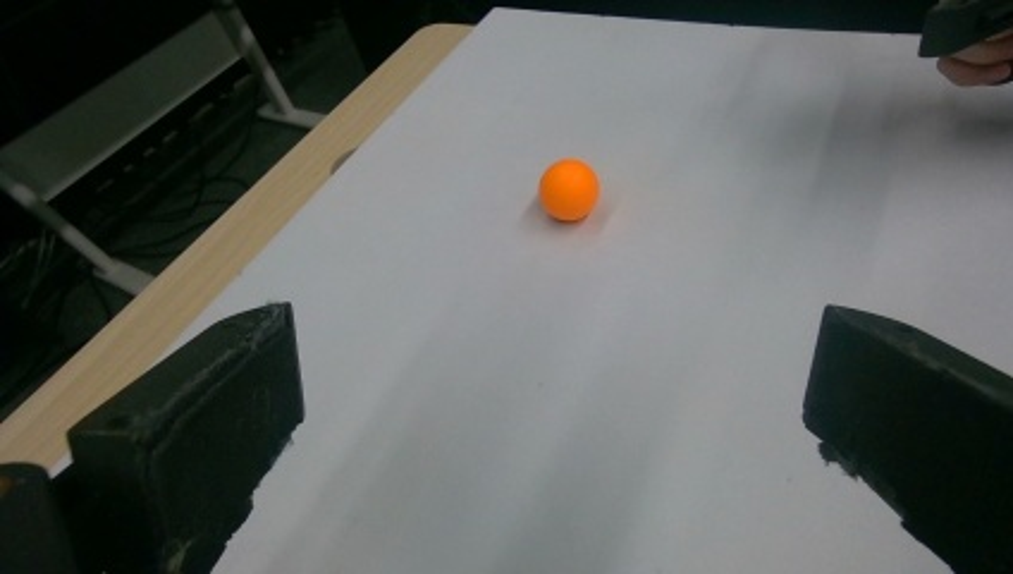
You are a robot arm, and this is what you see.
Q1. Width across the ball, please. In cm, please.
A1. 4.1

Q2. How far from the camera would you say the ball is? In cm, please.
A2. 33.3

